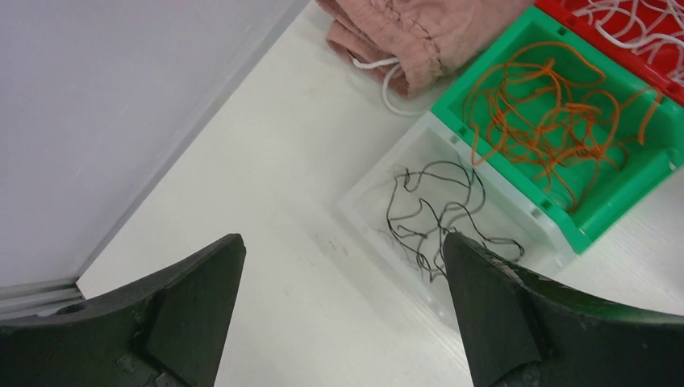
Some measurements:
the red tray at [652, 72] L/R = right
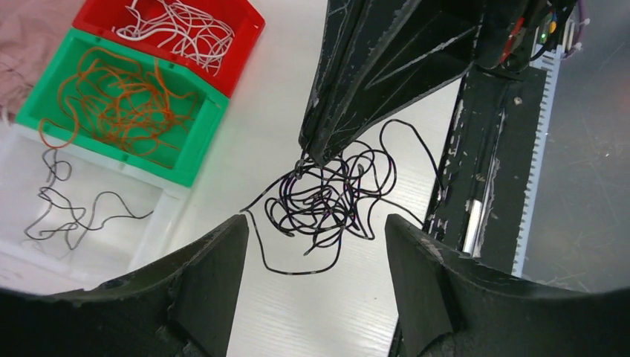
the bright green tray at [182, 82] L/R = left
